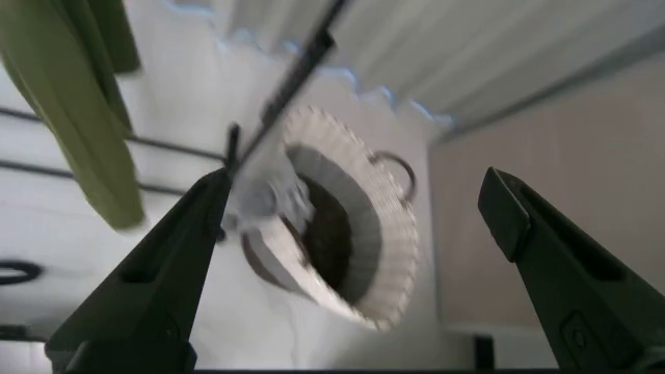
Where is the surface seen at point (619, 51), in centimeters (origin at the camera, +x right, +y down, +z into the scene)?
(100.2, -46.8, 113.8)

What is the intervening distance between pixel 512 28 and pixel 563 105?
0.313 m

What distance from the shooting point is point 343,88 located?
144.6 centimetres

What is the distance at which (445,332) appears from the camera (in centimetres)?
136.9

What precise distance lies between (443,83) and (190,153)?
104.1cm

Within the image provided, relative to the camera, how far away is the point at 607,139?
0.991 metres

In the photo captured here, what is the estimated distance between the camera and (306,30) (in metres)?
1.260

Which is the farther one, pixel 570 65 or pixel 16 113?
pixel 570 65

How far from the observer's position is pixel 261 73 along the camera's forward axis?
1.269 metres

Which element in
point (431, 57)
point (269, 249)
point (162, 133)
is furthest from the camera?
point (431, 57)

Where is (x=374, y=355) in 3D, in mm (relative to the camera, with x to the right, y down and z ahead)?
(165, 604, 1198)

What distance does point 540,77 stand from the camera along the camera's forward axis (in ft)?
4.266

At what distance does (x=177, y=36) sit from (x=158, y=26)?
6.5cm

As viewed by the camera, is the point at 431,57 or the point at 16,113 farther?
the point at 431,57

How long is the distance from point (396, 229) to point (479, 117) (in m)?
0.970

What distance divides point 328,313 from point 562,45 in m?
1.240

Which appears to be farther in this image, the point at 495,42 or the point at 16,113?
the point at 495,42

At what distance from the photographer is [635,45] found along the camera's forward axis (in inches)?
43.08

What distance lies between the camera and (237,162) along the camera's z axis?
0.935 m

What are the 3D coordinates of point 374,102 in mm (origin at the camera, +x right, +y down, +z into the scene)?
(207, -381, 1510)

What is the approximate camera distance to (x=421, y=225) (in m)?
1.454

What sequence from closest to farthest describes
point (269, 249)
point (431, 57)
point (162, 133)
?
1. point (269, 249)
2. point (162, 133)
3. point (431, 57)

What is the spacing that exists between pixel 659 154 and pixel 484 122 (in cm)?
64.5
